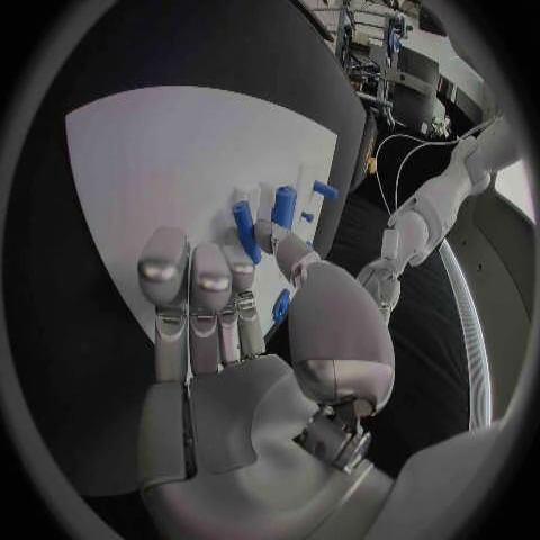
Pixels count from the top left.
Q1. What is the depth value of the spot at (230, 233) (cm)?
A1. 15 centimeters

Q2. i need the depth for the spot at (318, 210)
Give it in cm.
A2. 34 centimeters

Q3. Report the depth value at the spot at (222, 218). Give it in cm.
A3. 13 centimeters

